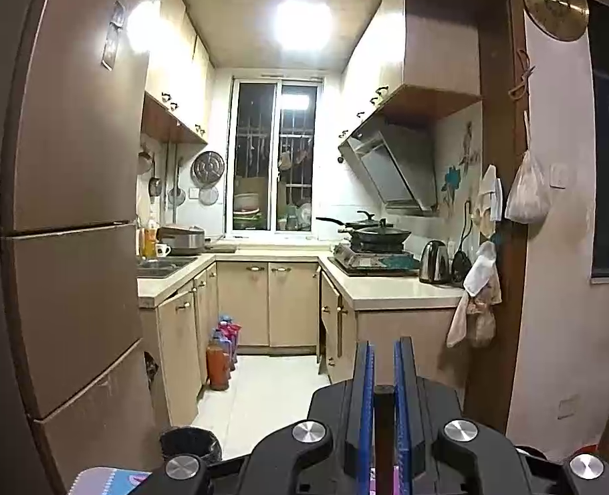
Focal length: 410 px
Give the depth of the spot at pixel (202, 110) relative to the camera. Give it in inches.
Close to 119.0 inches.
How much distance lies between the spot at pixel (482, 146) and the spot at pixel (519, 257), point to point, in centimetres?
My estimate is 50.5 centimetres.
